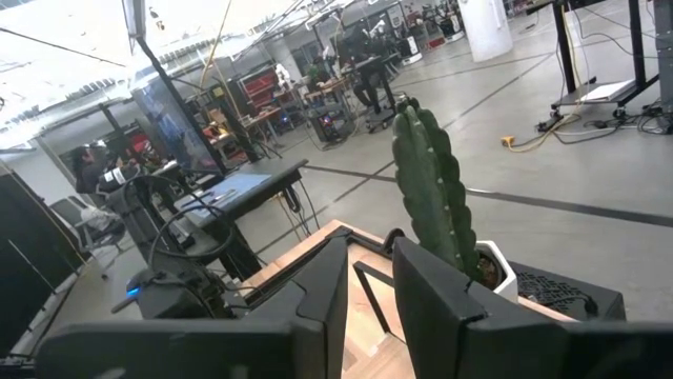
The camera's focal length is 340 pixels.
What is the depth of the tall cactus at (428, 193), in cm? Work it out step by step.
True size: about 6.6 cm
Edges: (404, 200), (462, 185)
Size in the image = sqrt((462 - 404)^2 + (200 - 185)^2) = 60 px
Depth = focal length * true size / size in the image = 340 * 6.6 / 60 = 37.4 cm
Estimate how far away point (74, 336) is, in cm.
3.4
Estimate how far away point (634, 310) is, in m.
1.351
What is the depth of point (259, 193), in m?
1.212
